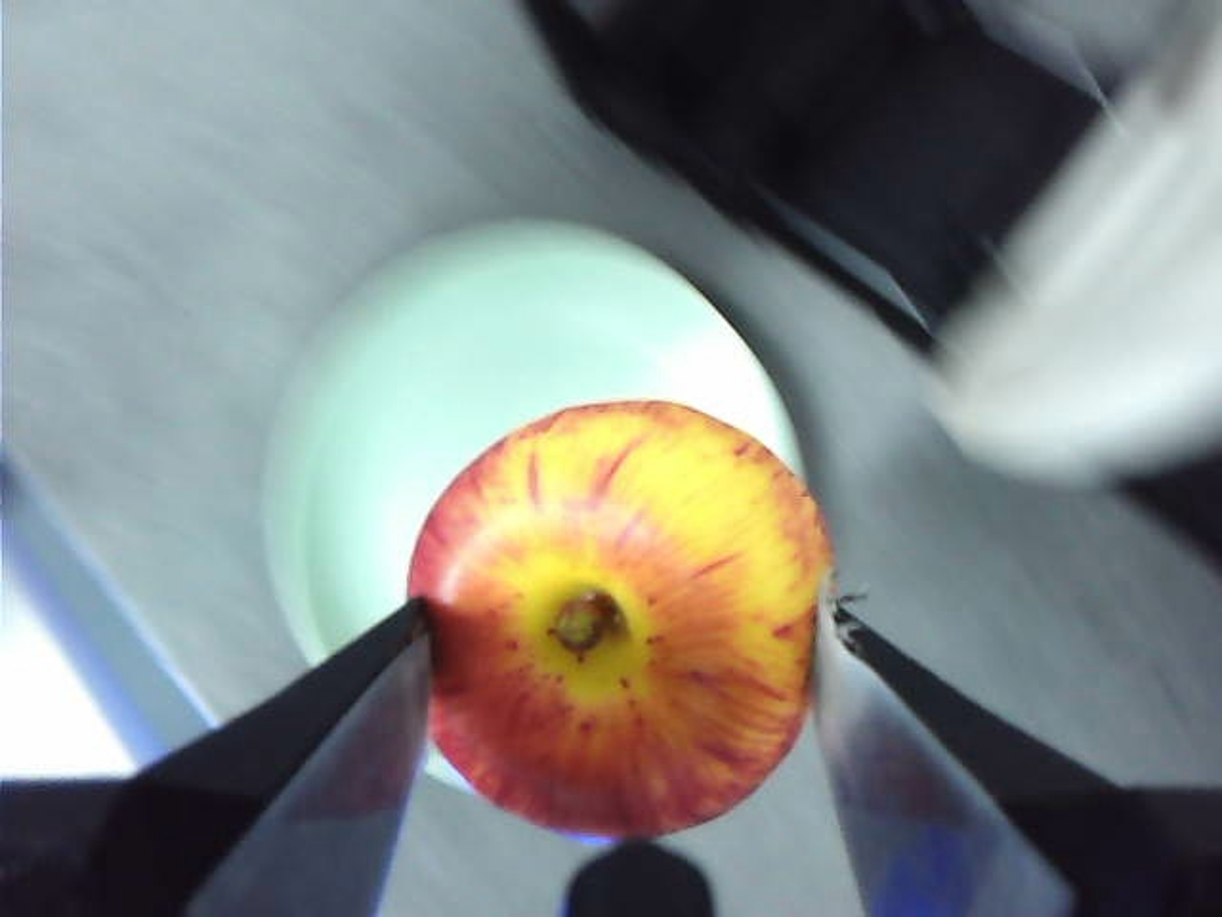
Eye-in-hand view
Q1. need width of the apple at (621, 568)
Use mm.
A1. 59 mm.

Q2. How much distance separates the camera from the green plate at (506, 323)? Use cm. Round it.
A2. 35 cm.

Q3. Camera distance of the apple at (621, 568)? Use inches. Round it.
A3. 5 in.

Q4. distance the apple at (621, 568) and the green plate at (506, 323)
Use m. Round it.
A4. 0.24 m.

